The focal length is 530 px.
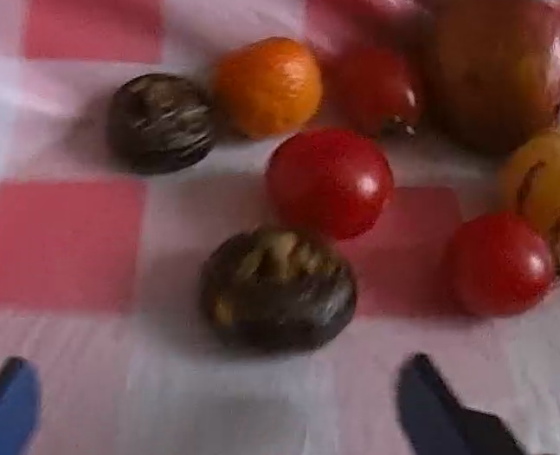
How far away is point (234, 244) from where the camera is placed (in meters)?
0.15

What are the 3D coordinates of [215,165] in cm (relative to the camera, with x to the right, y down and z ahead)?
(-2.4, -2.3, 19.7)

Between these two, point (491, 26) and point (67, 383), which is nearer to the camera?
point (67, 383)

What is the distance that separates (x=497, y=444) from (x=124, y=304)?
0.11 meters

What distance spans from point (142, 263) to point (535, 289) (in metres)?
0.12

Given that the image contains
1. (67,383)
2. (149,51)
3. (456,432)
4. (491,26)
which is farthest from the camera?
(149,51)

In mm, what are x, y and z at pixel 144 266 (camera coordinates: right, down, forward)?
(-43, 12, 165)

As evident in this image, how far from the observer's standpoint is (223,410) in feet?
0.45

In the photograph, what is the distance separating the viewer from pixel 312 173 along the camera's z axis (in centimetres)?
16.2

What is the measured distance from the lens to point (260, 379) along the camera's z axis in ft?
0.48

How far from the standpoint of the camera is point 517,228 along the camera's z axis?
157 millimetres

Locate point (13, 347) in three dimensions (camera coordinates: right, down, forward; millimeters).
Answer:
(-78, 36, 140)

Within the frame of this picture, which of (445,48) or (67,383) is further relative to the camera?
(445,48)

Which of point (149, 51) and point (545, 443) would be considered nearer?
point (545, 443)

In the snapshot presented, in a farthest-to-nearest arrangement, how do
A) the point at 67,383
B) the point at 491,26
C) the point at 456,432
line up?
the point at 491,26 → the point at 67,383 → the point at 456,432

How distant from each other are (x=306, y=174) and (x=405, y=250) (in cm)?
4.7

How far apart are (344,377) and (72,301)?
0.279ft

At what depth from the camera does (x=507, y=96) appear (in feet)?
0.60

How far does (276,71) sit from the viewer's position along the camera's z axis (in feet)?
0.61

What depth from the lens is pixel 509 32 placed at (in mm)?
181

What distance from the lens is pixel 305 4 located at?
208mm

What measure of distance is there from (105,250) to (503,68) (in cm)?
15.6

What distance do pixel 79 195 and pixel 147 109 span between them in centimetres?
3.9
